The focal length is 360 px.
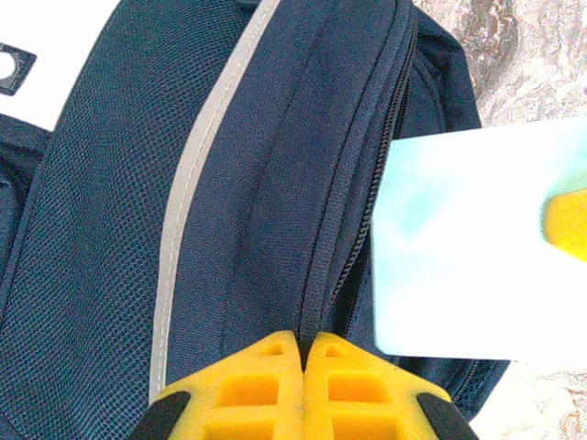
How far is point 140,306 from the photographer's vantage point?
133 millimetres

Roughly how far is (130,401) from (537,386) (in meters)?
0.261

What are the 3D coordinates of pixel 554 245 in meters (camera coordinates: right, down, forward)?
(0.079, 0.008, 0.109)

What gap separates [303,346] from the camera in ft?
0.273

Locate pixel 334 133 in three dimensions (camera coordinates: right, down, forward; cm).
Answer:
(1.0, -2.4, 10.1)

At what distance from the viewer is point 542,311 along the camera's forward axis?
0.111 m

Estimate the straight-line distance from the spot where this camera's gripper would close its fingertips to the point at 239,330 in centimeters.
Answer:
3.2

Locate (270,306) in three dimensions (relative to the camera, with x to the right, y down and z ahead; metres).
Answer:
(-0.008, 0.026, 0.110)

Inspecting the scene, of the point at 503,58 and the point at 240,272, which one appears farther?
the point at 503,58

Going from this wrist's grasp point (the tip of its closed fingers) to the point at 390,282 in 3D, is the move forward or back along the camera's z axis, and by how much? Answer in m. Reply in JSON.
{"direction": "forward", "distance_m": 0.035}

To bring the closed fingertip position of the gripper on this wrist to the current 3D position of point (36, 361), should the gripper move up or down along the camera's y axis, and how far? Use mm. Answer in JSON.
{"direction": "down", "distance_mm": 23}

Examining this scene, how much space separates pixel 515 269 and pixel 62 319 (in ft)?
0.560

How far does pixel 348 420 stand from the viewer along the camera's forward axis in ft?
0.187

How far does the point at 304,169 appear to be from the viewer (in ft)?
0.350

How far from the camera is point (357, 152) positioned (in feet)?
0.316

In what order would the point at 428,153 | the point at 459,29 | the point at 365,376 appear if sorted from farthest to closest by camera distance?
the point at 459,29
the point at 428,153
the point at 365,376

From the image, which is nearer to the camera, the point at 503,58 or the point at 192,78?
the point at 192,78

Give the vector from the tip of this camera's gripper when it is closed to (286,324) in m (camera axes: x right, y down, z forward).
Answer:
(-0.005, -0.005, 0.012)

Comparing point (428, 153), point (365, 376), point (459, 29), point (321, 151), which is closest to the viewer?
point (365, 376)

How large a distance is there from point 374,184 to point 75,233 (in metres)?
0.124

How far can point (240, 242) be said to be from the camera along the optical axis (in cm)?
12.1

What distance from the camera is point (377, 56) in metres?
0.099

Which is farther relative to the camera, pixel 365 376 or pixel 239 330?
pixel 239 330

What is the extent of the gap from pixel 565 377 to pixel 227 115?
28.6 cm

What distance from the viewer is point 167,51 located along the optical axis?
144 millimetres

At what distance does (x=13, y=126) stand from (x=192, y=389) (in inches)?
6.88

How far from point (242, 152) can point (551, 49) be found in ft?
0.894
